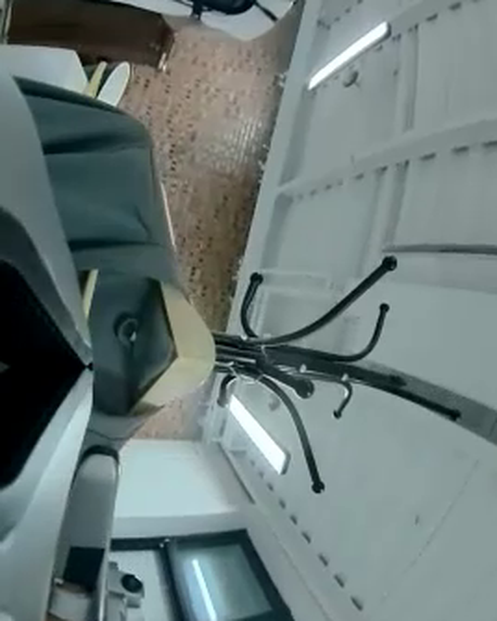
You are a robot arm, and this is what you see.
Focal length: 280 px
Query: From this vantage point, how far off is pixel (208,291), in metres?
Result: ~3.34 m.
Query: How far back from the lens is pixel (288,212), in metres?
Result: ~3.63 m.
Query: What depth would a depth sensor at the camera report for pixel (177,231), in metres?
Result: ~3.10 m.
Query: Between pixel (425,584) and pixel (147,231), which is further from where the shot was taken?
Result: Pixel (425,584).
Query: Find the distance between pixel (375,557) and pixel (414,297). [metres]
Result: ~1.73 m.
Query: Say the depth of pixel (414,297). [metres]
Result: ~1.45 m.
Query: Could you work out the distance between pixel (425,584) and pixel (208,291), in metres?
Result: ~3.32 m.
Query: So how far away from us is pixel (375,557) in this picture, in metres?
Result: ~1.40 m.
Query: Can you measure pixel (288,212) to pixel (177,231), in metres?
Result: ~1.45 m.
